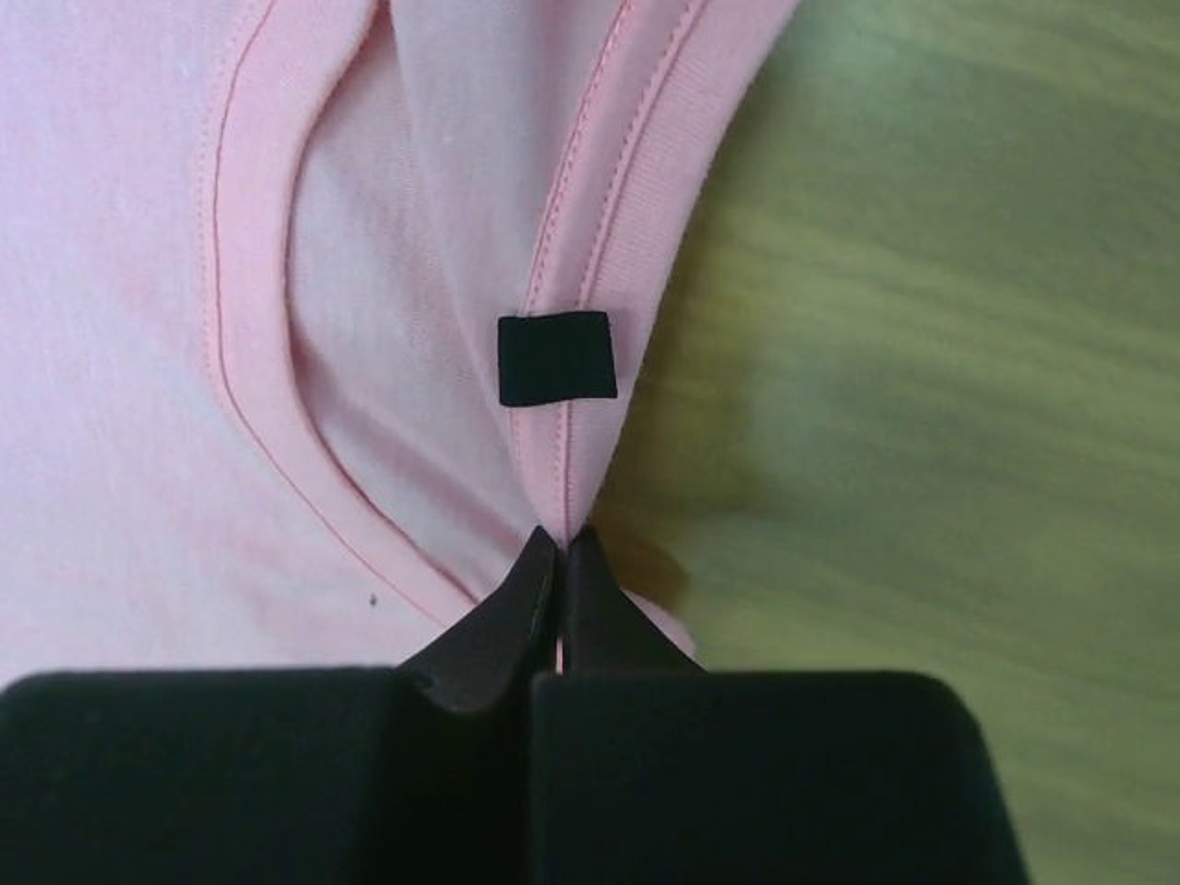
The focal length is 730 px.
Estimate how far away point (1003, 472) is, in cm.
14.5
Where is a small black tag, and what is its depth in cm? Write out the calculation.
Pixel: (559, 354)
Endpoints: (501, 363), (613, 354)
Size in pixels = sqrt((613 - 501)^2 + (363 - 354)^2) = 112 px
Actual size ≈ 2.0 cm
Depth = focal length * actual size / size in pixels = 730 * 2.0 / 112 = 13.0 cm
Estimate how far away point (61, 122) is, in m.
0.131
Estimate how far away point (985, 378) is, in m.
0.137
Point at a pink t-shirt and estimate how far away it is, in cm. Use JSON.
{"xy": [281, 211], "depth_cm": 13.4}
